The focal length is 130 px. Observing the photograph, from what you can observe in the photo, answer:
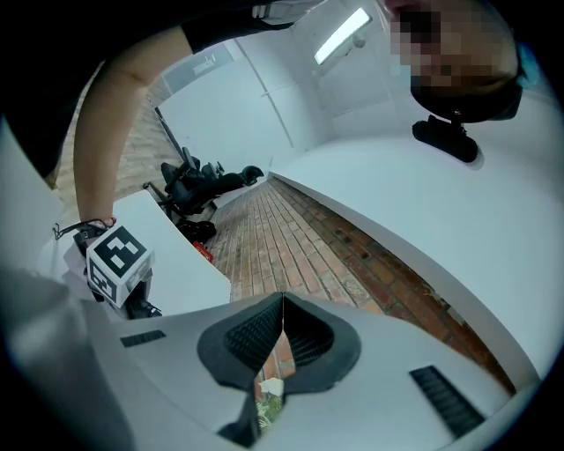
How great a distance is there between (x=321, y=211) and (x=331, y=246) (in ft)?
1.044

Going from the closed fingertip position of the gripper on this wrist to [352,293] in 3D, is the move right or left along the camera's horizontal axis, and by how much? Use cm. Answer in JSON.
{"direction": "right", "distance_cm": 22.8}

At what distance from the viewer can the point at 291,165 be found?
2005mm

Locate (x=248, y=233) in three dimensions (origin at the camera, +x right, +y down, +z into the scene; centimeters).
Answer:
(-28.6, 6.4, 106.1)

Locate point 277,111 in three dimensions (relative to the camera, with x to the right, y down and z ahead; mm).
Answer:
(-125, -2407, 2277)

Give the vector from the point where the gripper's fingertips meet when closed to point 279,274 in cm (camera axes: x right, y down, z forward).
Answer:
(-0.8, 16.7, 47.5)

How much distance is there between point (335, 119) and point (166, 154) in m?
3.342

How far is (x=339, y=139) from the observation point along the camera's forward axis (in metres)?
2.276

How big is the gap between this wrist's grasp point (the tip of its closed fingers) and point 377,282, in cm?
41.7

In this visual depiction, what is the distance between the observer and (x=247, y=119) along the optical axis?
2.245 metres

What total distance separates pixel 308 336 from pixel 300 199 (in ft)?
3.641

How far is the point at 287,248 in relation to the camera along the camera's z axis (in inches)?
27.48

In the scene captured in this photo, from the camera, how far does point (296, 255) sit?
2.057 feet

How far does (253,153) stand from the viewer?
2.598 metres

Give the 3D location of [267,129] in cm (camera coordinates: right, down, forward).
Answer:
(-32.9, -203.9, 241.8)

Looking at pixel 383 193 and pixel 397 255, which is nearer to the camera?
pixel 397 255

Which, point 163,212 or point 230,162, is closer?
point 163,212

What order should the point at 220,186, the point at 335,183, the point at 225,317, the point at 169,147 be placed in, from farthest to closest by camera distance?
the point at 169,147
the point at 220,186
the point at 335,183
the point at 225,317

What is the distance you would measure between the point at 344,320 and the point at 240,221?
4.723ft

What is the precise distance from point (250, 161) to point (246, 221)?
1.937 meters

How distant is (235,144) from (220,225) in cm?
187.0

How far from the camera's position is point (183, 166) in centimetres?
93.1

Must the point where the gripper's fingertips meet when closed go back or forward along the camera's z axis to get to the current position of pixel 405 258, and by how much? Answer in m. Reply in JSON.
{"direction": "forward", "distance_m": 0.190}

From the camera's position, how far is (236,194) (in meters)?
2.732

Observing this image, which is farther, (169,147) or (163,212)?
(169,147)

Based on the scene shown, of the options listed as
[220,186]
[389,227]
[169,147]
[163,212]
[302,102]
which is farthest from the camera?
[302,102]

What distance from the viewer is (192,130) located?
6.827 feet
